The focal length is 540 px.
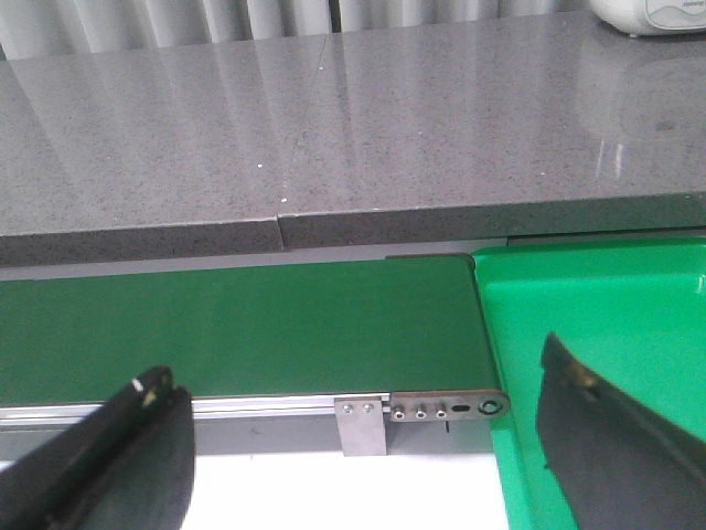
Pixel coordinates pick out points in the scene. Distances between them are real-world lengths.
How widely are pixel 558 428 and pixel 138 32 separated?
1.164 m

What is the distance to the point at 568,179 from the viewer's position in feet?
1.740

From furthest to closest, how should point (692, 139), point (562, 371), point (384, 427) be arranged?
point (692, 139), point (384, 427), point (562, 371)

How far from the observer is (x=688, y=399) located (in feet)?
1.410

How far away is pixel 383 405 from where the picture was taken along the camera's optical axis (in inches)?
15.15

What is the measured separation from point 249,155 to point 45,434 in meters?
0.353

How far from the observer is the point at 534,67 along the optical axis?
31.20 inches

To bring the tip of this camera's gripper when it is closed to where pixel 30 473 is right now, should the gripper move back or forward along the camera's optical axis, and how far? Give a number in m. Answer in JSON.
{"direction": "back", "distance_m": 0.041}

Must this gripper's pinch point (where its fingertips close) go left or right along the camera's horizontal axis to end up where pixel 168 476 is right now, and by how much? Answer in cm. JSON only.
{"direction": "left", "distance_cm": 3.8}

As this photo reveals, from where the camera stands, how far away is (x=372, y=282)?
0.473 m

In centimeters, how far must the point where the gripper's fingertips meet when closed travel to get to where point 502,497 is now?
32.0

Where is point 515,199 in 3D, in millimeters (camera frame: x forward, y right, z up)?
(510, 156, 50)

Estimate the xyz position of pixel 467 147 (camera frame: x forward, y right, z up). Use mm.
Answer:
(605, 131, 116)

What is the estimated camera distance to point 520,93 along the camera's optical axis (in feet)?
2.360

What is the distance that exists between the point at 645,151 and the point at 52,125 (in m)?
0.762

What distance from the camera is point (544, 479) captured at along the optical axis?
0.391 m

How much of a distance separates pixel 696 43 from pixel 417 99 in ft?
1.447

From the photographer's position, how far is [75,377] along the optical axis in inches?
16.39

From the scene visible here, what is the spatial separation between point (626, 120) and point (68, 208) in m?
0.621

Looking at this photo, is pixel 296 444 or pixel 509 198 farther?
pixel 509 198

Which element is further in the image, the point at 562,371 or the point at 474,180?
the point at 474,180

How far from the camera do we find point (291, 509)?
39.4cm

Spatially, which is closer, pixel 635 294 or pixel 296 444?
pixel 296 444

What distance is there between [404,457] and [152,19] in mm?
959

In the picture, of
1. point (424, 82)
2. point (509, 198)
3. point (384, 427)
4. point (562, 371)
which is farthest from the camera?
point (424, 82)

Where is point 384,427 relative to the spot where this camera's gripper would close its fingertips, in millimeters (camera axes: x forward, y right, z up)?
(280, 22, -96)

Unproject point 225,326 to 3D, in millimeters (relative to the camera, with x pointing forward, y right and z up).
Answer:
(446, -102, -61)
